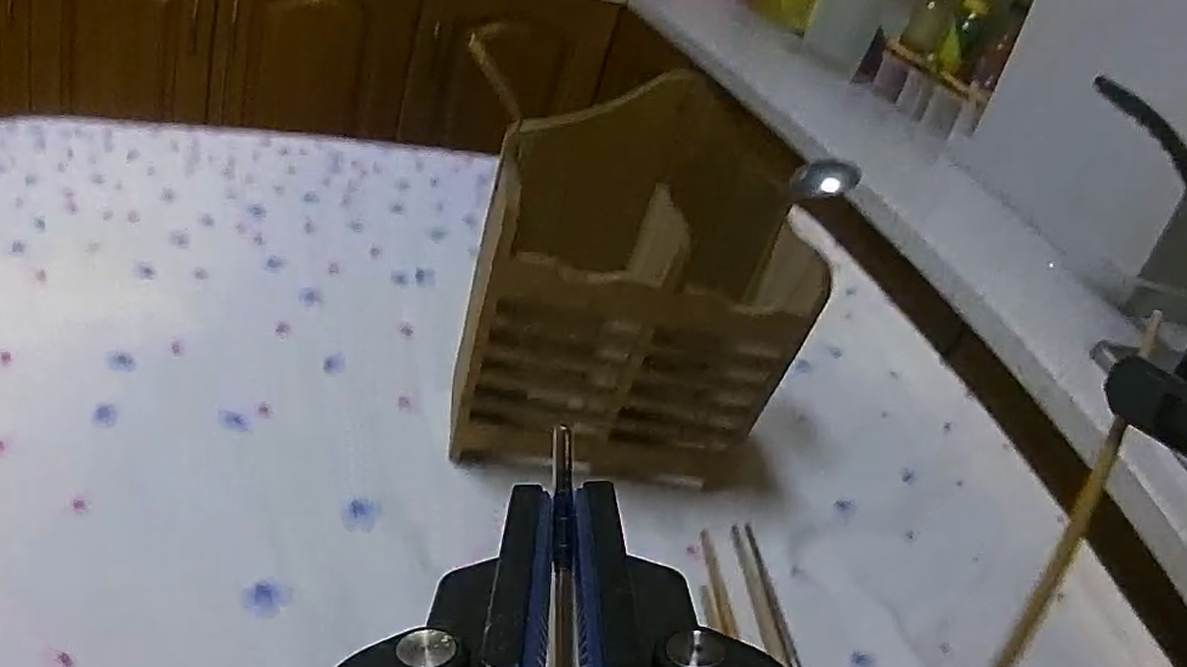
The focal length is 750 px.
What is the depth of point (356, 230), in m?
0.480
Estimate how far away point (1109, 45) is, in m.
0.696
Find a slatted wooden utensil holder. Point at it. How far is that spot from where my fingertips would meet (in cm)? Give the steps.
Where the fingertips would meet: pixel (552, 510), depth ≈ 13.1 cm
Slatted wooden utensil holder: pixel (646, 298), depth ≈ 30.0 cm
Forward = object depth − fingertip depth = 30.0 − 13.1 = 16.9 cm
Right of the fingertips ≈ 3.8 cm
Down from the fingertips ≈ -4.1 cm
Straight-line distance = √(forward² + right² + down²) = √(16.9² + 3.8² + (-4.1)²) = 17.8 cm
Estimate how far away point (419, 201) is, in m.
0.533
